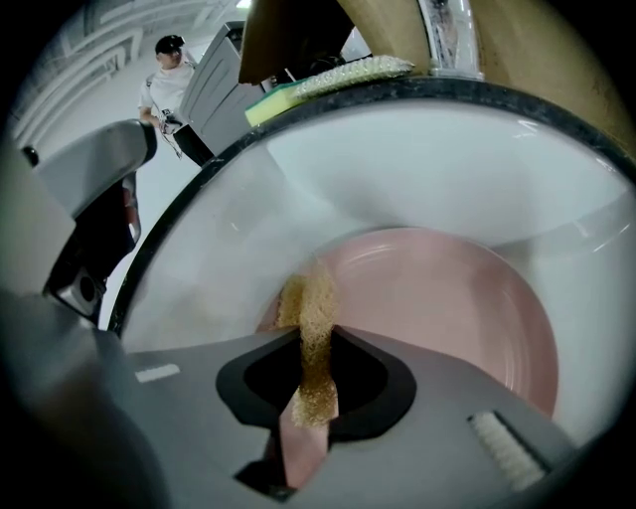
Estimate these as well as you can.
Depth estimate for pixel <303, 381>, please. That's 8.8 cm.
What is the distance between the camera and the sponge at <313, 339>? Depth: 9.1 cm.
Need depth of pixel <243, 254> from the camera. 16.0 cm.
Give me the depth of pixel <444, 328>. It's 10.7 cm away.
